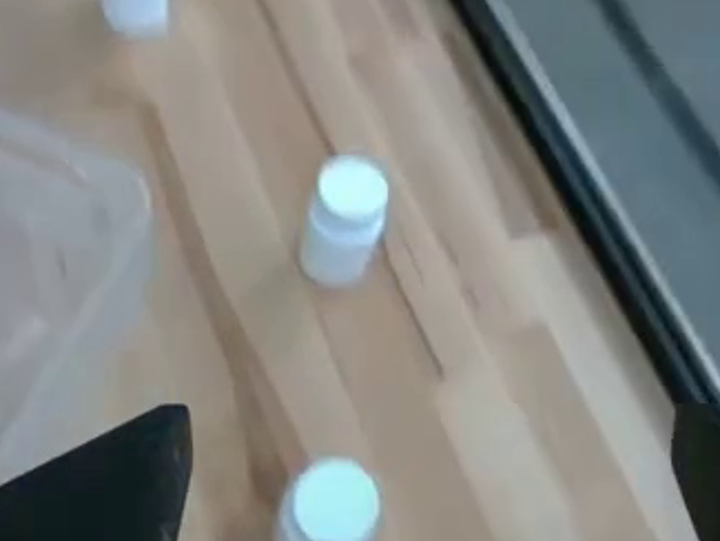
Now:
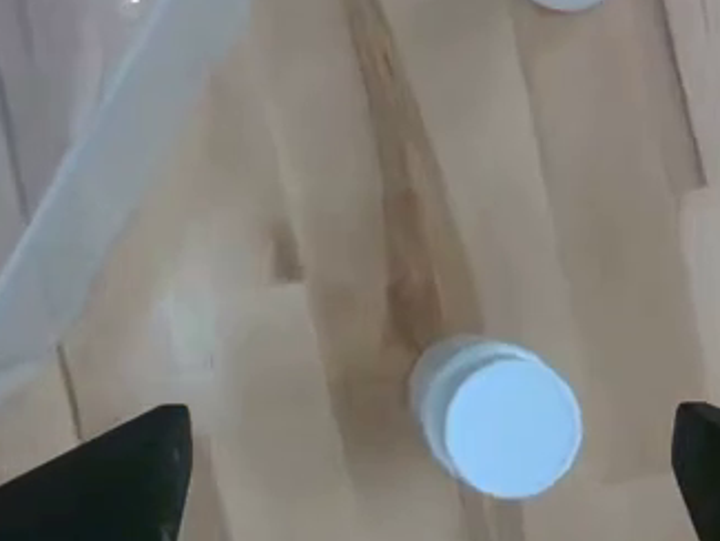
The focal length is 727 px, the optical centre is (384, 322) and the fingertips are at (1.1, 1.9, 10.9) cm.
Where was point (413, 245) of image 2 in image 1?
[262, 434]
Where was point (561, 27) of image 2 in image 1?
[338, 297]
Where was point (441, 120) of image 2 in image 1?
[272, 358]
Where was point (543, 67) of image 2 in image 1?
[332, 321]
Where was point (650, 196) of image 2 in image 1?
[413, 388]
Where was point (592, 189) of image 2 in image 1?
[375, 388]
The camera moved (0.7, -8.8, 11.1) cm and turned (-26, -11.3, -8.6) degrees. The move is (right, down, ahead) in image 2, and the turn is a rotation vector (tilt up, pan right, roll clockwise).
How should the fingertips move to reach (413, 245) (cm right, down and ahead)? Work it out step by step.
Same point in image 1: (262, 434)
Lens distortion: small
Corrected for the turn = (262, 434) rotated by (26, 11.3, 8.6) degrees = (417, 88)
Parallax in y = 88 - 245 = -157 px
Pixels from centre = 88 - 322 = -234 px
Depth = (focal length · move down - pixels from centre · move ahead) / parallax = (727 · (-8.8) - (-234) · 11.1) / (-157) = (-6397.6 - (-2597.4)) / (-157) = -3800.2 / (-157) = 24.2 cm
Right of the camera = (x - centre x) · depth / focal length = (413 - 384) · 24.2 / 727 = 1.0 cm
Down from the camera = (y - centre y) · depth / focal length = (245 - 322) · 24.2 / 727 = -2.6 cm
Offset = (right, down, depth) - fingertips = (1.0, -2.6, 24.2) - (1.1, 1.9, 10.9) = (-0.1, -4.5, 13.3) cm
Is that point where the fingertips would close? no
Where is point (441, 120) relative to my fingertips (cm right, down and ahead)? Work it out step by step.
Same point in image 1: (272, 358)
Lens distortion: small
Corrected for the turn = (272, 358) rotated by (26, 11.3, 8.6) degrees = (437, 5)
Parallax in y = 5 - 120 = -115 px
Pixels from centre = 5 - 322 = -317 px
Depth = (focal length · move down - pixels from centre · move ahead) / parallax = (727 · (-8.8) - (-317) · 11.1) / (-115) = (-6397.6 - (-3518.7)) / (-115) = -2878.9 / (-115) = 25.0 cm
Right of the camera = (x - centre x) · depth / focal length = (441 - 384) · 25.0 / 727 = 2.0 cm
Down from the camera = (y - centre y) · depth / focal length = (120 - 322) · 25.0 / 727 = -6.9 cm
Offset = (right, down, depth) - fingertips = (2.0, -6.9, 25.0) - (1.1, 1.9, 10.9) = (0.9, -8.8, 14.1) cm
Is that point where the fingertips would close? no
